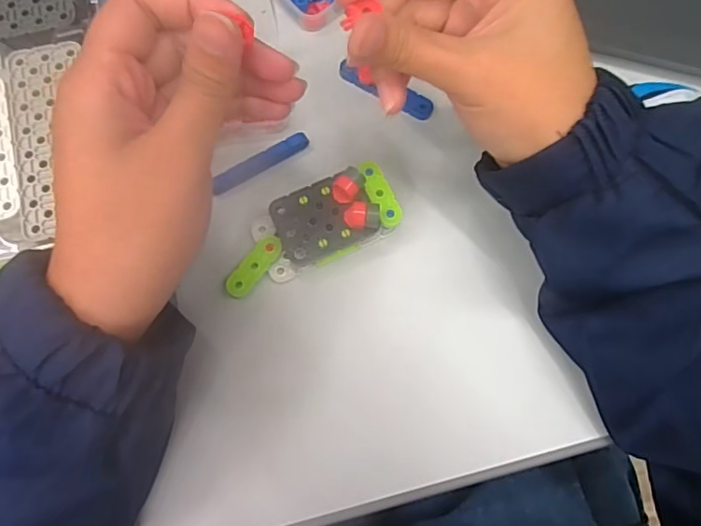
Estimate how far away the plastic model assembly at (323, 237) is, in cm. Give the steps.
Edge pixels: (223, 284), (398, 200)
Physical size ≈ 10.1 cm
Size in the image = √((398 − 223)² + (284 − 200)²) = 194 px
Focal length ≈ 540 px
Depth = focal length × physical size / size in the image = 540 × 10.1 / 194 = 28.1 cm
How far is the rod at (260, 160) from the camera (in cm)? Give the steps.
Edge pixels: (212, 188), (307, 137)
Physical size ≈ 6.1 cm
Size in the image = √((307 − 212)² + (188 − 137)²) = 108 px
Depth = focal length × physical size / size in the image = 540 × 6.1 / 108 = 30.5 cm
